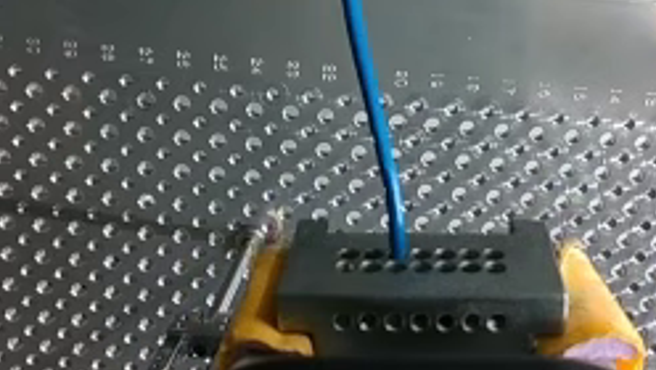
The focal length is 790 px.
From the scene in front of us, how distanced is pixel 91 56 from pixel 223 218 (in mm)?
115

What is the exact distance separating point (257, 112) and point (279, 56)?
0.112 feet

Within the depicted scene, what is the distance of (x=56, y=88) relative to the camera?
45.6 cm

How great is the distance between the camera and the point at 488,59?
428 millimetres

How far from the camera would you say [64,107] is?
0.459m

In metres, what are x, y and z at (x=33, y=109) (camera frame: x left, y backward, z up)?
(0.162, -0.461, 0.042)

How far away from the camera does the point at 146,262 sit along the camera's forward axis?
48.9 centimetres

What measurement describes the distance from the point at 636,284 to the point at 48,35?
363 millimetres

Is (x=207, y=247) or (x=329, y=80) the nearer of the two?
(x=329, y=80)

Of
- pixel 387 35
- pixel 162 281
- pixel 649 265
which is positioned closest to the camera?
pixel 387 35

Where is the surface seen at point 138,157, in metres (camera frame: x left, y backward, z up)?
(0.106, -0.465, 0.016)

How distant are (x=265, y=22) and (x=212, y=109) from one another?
0.058m

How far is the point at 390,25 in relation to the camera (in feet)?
1.400

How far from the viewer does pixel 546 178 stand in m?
0.448

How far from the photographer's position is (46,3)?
44.1cm

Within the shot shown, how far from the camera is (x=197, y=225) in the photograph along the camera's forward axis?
1.563 feet

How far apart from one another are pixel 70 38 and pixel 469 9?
0.709ft

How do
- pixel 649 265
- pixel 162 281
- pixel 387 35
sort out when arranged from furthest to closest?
pixel 162 281 > pixel 649 265 > pixel 387 35

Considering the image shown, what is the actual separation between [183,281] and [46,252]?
8.1 centimetres

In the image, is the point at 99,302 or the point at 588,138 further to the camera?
the point at 99,302

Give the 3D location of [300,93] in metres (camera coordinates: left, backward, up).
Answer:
(0.015, -0.444, 0.051)

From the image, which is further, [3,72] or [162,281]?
[162,281]

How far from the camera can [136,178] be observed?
47.0 centimetres
